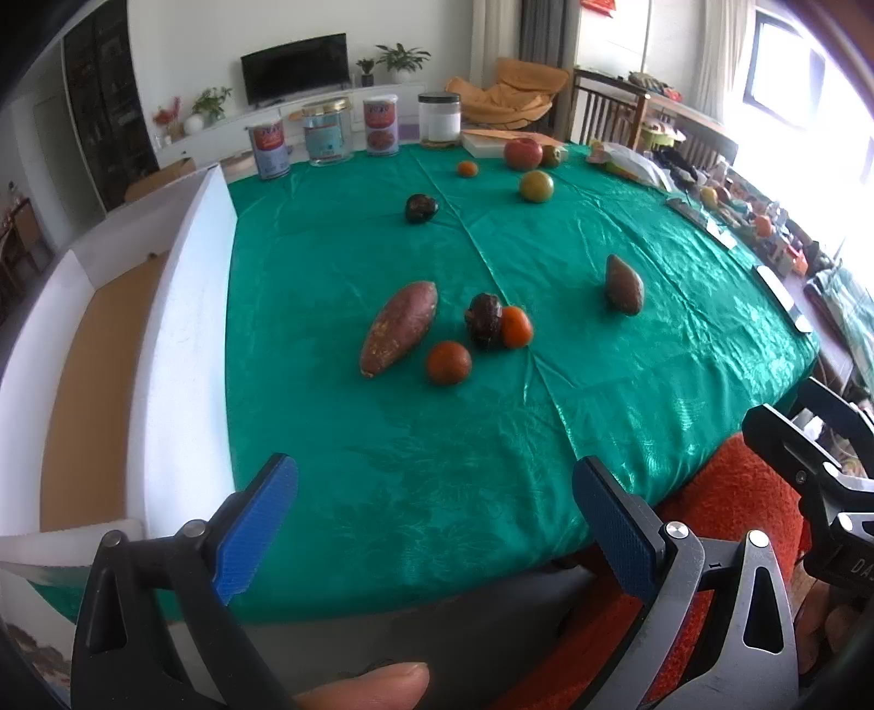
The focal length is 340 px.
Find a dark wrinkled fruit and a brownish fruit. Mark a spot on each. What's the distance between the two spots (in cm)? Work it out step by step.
Dark wrinkled fruit: pixel (484, 314), depth ≈ 24.6 cm
Brownish fruit: pixel (402, 324), depth ≈ 24.2 cm
Difference in the image plane ≈ 6.0 cm
Depth difference = 24.6 - 24.2 = 0.4 cm
Straight-line distance = √(difference in the image plane² + depth difference²) = √(6.0² + 0.4²) = 6.0 cm
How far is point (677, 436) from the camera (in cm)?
21.6
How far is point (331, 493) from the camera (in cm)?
19.7
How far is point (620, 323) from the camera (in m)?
0.287
